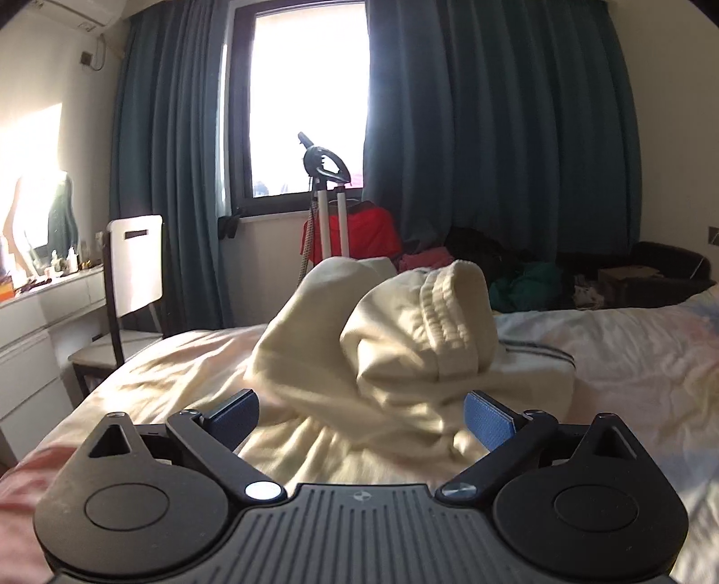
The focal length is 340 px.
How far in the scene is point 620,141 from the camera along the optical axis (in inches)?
53.13

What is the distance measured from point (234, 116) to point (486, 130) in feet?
4.502

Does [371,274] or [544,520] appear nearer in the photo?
[544,520]

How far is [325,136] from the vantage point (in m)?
1.590

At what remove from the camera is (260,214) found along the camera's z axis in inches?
67.13

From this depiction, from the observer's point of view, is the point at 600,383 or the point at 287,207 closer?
the point at 600,383

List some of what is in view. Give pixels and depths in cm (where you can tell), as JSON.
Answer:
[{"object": "bed", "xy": [628, 359], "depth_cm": 43.2}, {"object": "garment steamer", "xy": [323, 166]}, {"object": "white-backed chair", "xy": [134, 265], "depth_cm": 108.1}, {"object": "crumpled cream garment", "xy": [404, 342], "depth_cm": 31.9}, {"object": "white desk", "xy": [45, 306]}]

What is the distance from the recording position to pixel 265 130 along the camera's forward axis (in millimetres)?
1605

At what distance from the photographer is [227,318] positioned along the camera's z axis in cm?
174.5

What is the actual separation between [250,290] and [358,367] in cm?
155.2

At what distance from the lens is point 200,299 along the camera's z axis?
1671mm

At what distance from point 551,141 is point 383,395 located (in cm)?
174.4

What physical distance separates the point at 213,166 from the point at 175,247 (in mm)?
482

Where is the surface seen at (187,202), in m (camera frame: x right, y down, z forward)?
(-0.925, -0.595, 1.538)

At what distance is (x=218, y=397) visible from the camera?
1.263ft

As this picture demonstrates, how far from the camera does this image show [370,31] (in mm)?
1272

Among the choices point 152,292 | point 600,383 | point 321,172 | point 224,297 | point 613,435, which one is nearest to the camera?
point 613,435

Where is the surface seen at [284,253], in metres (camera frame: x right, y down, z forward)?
(-0.404, -0.322, 1.702)
